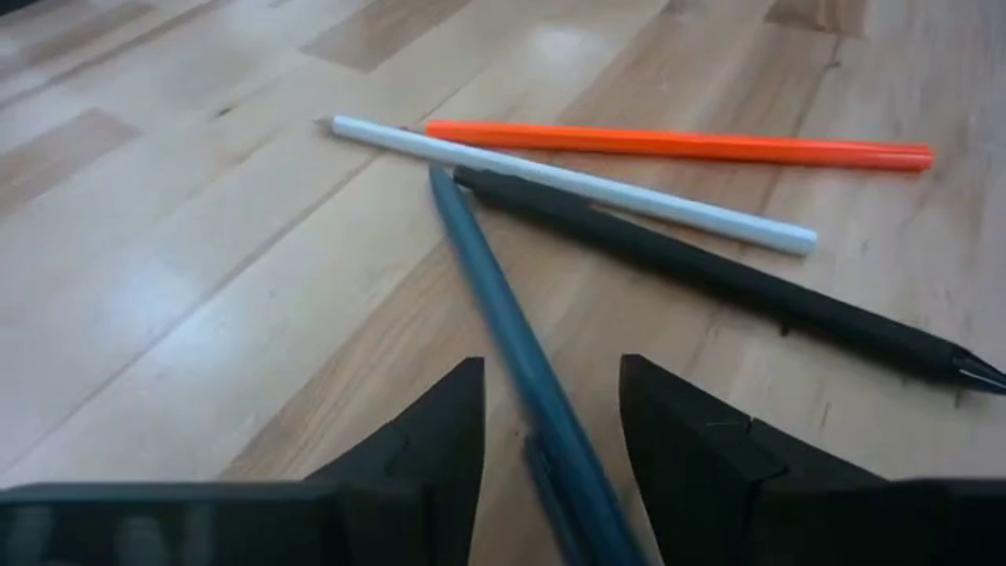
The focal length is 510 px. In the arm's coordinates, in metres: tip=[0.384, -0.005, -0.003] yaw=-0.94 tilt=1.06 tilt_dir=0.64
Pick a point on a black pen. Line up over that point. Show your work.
Black pen: at (892, 343)
Going straight down, the gripper lands at: (551, 391)
Offset right in the picture ~ 0.078 m
Offset up in the picture ~ 0.009 m
Picture right, in the arm's axes = (cos(yaw), sin(yaw)) = (cos(-0.94), sin(-0.94)) = (0.590, -0.808)
Picture up, in the arm's axes = (-sin(yaw), cos(yaw)) = (0.808, 0.590)
Move = offset right * picture right + offset up * picture up = 0.078 * (0.590, -0.808) + 0.009 * (0.808, 0.590) = (0.053, -0.058) m
New position = tip + move = (0.384, -0.005) + (0.053, -0.058) = (0.437, -0.063) m
Length of the move = sqrt(0.053**2 + (-0.058)**2) = 0.079 m
Already lined up (within 0.02 m)? 0.079 >= 0.02, so no
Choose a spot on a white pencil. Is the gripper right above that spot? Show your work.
White pencil: at (783, 236)
Going straight down, the gripper lands at: (551, 391)
Offset right in the picture ~ 0.067 m
Offset up in the picture ~ 0.045 m
Picture right, in the arm's axes = (cos(yaw), sin(yaw)) = (cos(-0.94), sin(-0.94)) = (0.590, -0.808)
Picture up, in the arm's axes = (-sin(yaw), cos(yaw)) = (0.808, 0.590)
Move = offset right * picture right + offset up * picture up = 0.067 * (0.590, -0.808) + 0.045 * (0.808, 0.590) = (0.076, -0.028) m
New position = tip + move = (0.384, -0.005) + (0.076, -0.028) = (0.460, -0.033) m
Length of the move = sqrt(0.076**2 + (-0.028)**2) = 0.081 m
Lined up (within 0.02 m)? 0.081 >= 0.02, so no
